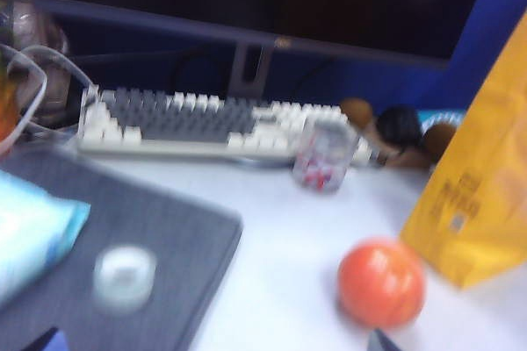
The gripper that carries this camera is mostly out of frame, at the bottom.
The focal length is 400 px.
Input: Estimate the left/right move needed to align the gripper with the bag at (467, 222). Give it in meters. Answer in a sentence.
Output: The lateral offset of the bag at (467, 222) from the gripper fingertips is 0.230 m right.
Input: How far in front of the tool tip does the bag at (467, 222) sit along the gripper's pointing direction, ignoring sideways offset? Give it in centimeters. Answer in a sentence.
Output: Looking down the gripper's axis, the fingertips are behind the bag at (467, 222) by 27.9 cm.
